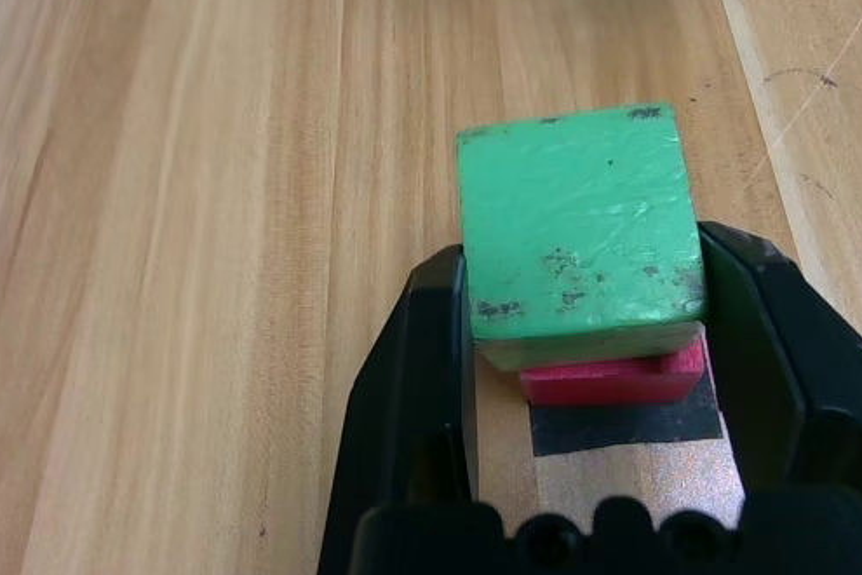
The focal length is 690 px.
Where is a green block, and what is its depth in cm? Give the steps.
Position in the image: (580, 227)
Endpoints: (466, 252), (696, 223)
Span in the image = sqrt((696 - 466)**2 + (252 - 223)**2) = 232 px
Physical span ~ 3.8 cm
Depth = focal length * physical span / span in the image = 690 * 3.8 / 232 = 11.3 cm
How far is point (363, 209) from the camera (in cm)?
21.7
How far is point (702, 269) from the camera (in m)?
0.110
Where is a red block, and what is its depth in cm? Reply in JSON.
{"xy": [669, 377], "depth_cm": 14.3}
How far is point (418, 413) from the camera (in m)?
0.085
